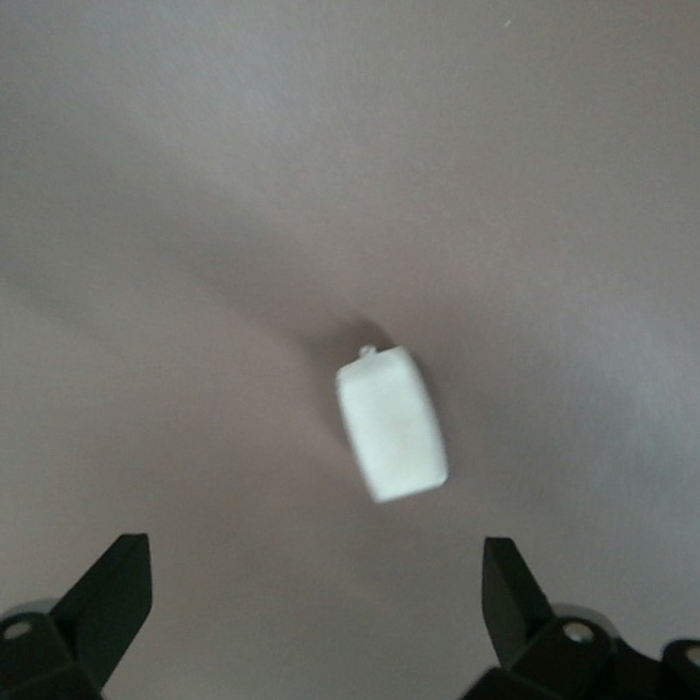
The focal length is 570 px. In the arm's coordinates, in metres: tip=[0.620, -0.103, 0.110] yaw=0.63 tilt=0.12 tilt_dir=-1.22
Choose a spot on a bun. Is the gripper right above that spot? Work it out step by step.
Bun: at (390, 425)
Where the gripper would land: (339, 429)
Gap right in the image ≈ 0.025 m
Gap up in the image ≈ 0.014 m
Image right, in the arm's axes = (cos(yaw), sin(yaw)) = (cos(0.63), sin(0.63)) = (0.808, 0.589)
Image up, in the arm's axes = (-sin(yaw), cos(yaw)) = (-0.589, 0.808)
Move = gap right · image right + gap up · image up = 0.025 · (0.808, 0.589) + 0.014 · (-0.589, 0.808) = (0.012, 0.026) m
Goal = tip + move = (0.620, -0.103) + (0.012, 0.026) = (0.632, -0.077) m
Distance to move = √(0.012² + 0.026²) = 0.029 m
Lined up (within 0.02 m)? 0.029 ≥ 0.02, so no
